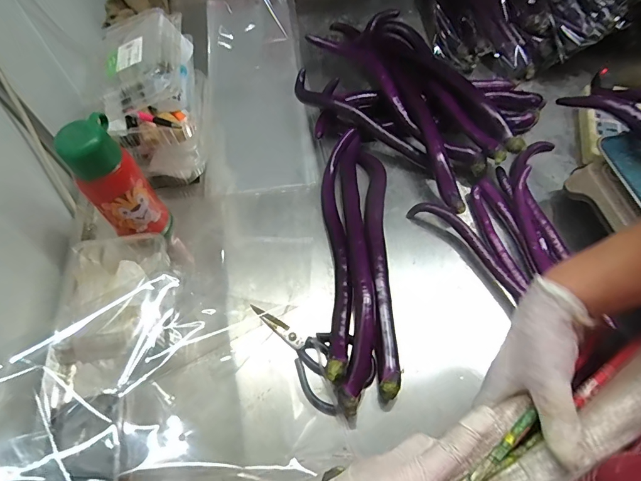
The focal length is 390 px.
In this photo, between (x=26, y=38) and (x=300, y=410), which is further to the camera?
(x=26, y=38)

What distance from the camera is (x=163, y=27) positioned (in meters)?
0.58

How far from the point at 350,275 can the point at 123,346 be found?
1.010 ft

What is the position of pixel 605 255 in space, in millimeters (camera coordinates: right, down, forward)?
(205, 11, 283)

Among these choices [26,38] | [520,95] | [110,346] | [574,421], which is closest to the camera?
[574,421]

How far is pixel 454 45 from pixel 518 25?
0.12 m

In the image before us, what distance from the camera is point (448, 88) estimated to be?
2.276 ft

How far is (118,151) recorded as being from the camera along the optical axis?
51.1cm

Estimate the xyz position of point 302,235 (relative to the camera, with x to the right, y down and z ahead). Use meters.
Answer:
(-0.029, -0.009, 0.631)

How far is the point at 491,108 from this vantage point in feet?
2.13

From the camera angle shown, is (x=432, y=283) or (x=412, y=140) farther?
(x=412, y=140)

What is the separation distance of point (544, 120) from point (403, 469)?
27.86 inches

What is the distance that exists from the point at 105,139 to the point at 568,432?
55.2cm

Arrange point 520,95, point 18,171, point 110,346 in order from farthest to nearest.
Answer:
point 520,95 > point 18,171 > point 110,346

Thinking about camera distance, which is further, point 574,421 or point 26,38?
point 26,38

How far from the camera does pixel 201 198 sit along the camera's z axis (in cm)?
70.0

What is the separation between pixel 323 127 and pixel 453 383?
0.47 metres

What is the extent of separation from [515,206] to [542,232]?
5.7 cm

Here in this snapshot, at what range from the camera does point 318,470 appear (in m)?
0.47

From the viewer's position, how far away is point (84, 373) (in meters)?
0.54

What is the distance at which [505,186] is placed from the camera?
652 mm

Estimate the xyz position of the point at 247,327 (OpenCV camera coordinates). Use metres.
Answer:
(-0.103, 0.123, 0.554)

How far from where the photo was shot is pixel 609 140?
0.56 meters
